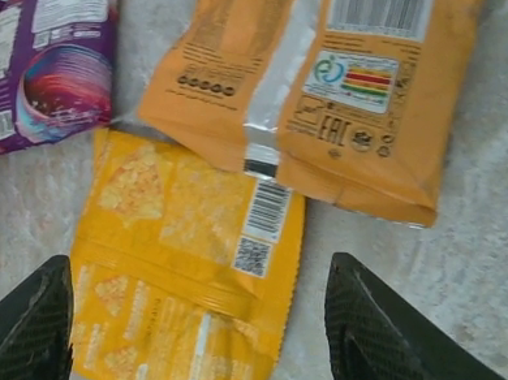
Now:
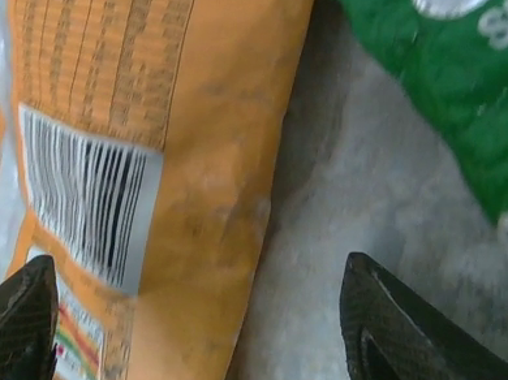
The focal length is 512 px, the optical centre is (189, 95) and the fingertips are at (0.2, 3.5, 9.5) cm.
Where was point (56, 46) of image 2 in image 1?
out of view
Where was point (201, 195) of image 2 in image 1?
[454, 1]
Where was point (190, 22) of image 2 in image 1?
out of view
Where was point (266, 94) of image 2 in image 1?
out of view
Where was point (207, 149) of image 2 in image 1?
out of view
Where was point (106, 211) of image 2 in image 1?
[406, 5]
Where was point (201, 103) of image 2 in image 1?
out of view
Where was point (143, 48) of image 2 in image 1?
out of view
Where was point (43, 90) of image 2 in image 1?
out of view
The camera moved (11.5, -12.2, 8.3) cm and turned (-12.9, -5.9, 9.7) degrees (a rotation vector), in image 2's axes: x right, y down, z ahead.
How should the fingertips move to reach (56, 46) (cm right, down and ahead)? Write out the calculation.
In image 1: out of view, so can't triangulate
Estimated depth ≈ 10.8 cm
Right of the camera = (x - centre x) · depth / focal length = (56 - 189) · 10.8 / 512 = -2.8 cm
Down from the camera = (y - centre y) · depth / focal length = (46 - 95) · 10.8 / 512 = -1.0 cm
From the fingertips = (right, down, depth) - fingertips = (-2.8, -1.0, 10.8) - (0.2, 3.5, 9.5) = (-3.0, -4.5, 1.3) cm
Between the fingers? no
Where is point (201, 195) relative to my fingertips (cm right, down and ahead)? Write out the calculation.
In image 1: (454, 1)
Lens distortion: small
With the camera's turn undone = (454, 1) rotated by (12.9, 5.9, -9.7) degrees = (518, -192)
Disparity in y = -192 - 195 = -387 px
Pixels from centre = -192 - 95 = -287 px
Depth = (focal length · move down - pixels from centre · move ahead) / disparity = (512 · (-12.2) - (-287) · 8.3) / (-387) = (-6246.4 - (-2382.1)) / (-387) = -3864.3 / (-387) = 10.0 cm
Right of the camera = (x - centre x) · depth / focal length = (201 - 189) · 10.0 / 512 = 0.2 cm
Down from the camera = (y - centre y) · depth / focal length = (195 - 95) · 10.0 / 512 = 2.0 cm
From the fingertips = (right, down, depth) - fingertips = (0.2, 2.0, 10.0) - (0.2, 3.5, 9.5) = (0.0, -1.5, 0.5) cm
Between the fingers? maybe
